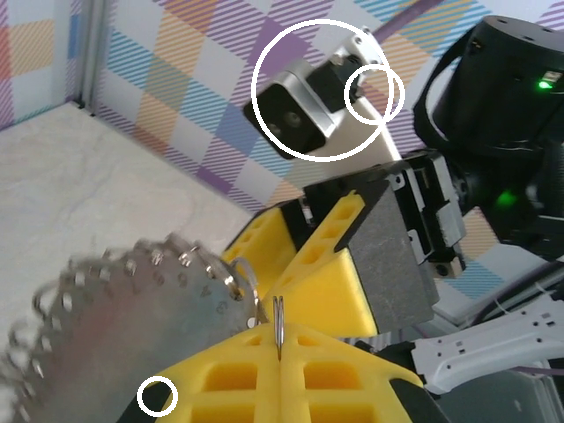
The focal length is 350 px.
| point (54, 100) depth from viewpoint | 70.0 cm |
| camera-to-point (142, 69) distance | 70.4 cm |
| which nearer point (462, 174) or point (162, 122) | point (462, 174) |
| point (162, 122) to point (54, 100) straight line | 21.4 cm |
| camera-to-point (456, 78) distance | 19.5 cm |
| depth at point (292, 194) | 77.5 cm |
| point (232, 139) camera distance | 74.0 cm |
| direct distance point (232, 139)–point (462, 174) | 58.8 cm |
